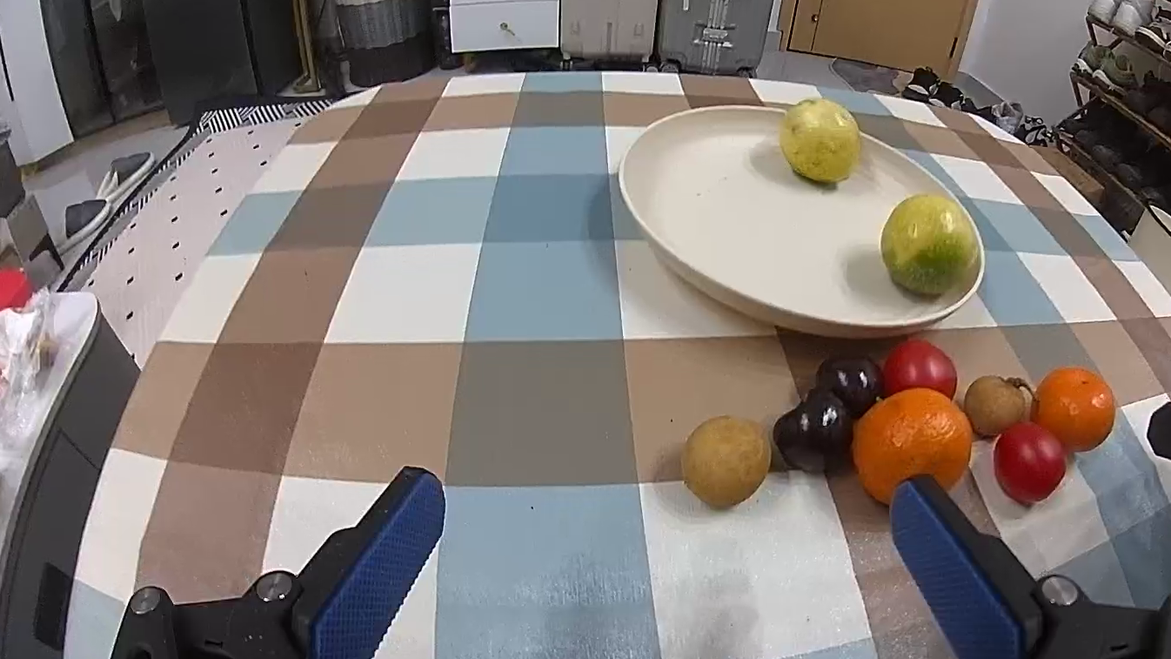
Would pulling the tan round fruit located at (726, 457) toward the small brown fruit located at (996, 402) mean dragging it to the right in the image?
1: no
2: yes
2
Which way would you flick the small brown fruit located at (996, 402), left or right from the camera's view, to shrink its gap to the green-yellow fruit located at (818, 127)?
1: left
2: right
1
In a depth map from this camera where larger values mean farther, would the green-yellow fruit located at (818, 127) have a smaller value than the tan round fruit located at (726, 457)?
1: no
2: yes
1
